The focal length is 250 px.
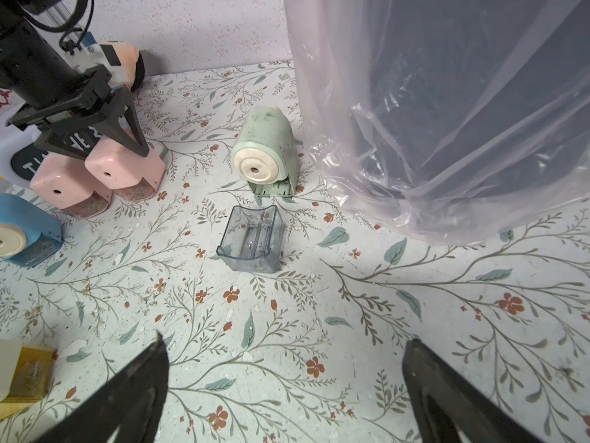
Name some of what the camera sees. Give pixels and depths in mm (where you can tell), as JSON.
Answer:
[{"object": "blue sharpener", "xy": [12, 230], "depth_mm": 299}, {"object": "empty clear tray", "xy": [250, 240]}, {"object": "green sharpener", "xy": [266, 153], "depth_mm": 241}]

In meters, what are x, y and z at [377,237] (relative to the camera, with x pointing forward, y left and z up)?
(0.260, -0.085, -0.015)

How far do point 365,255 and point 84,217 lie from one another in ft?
1.387

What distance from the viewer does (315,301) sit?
0.239 meters

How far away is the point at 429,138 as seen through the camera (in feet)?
0.508

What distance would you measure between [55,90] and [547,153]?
0.432 m

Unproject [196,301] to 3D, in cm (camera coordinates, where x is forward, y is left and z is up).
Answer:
(26.6, 10.7, -8.0)

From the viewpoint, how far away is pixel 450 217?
19.2 centimetres

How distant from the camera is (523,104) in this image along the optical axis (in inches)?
4.78

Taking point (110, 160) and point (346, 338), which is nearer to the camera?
point (346, 338)

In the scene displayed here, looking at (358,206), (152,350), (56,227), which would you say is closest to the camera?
(152,350)

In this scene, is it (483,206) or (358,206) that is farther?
(358,206)

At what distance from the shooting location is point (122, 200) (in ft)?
1.253

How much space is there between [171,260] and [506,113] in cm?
32.6

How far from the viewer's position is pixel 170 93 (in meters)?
0.532

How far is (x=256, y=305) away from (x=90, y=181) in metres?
0.300

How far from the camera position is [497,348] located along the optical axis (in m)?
0.193

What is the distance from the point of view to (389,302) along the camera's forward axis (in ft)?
0.736
